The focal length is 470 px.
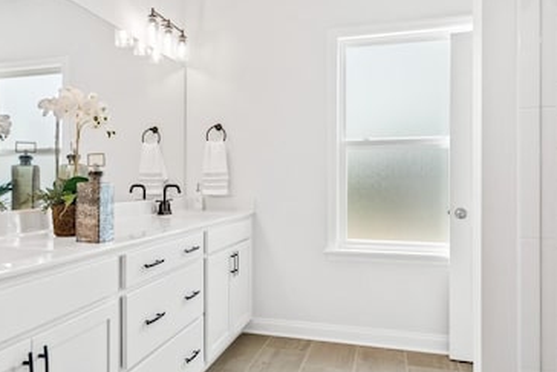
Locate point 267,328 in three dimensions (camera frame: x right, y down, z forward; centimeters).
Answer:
(-10, 102, 340)

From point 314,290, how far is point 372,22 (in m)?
1.88

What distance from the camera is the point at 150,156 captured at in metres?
3.00

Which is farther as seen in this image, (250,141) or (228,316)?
(250,141)

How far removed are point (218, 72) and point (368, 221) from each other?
60.2 inches

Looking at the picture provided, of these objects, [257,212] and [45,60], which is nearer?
[45,60]

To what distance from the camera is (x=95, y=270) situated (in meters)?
1.51

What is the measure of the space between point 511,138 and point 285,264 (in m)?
1.97

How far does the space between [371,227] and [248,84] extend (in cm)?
133

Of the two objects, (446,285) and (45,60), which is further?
(446,285)

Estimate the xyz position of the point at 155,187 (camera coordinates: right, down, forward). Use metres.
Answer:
(-0.84, 0.01, 3.08)

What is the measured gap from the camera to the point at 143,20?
9.54 feet

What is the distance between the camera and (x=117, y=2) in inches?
102

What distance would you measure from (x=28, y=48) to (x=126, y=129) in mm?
848

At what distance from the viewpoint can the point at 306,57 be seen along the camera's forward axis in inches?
131

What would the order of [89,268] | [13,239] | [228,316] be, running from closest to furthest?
[89,268] < [13,239] < [228,316]

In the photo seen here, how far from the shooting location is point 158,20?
303 cm

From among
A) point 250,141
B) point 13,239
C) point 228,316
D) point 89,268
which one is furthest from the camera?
point 250,141

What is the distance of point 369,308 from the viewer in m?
3.28

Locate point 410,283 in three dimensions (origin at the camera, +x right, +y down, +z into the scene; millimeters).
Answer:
(852, 639, 3224)

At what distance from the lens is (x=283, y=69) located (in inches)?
132

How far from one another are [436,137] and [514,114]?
1.56m

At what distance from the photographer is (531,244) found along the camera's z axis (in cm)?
167
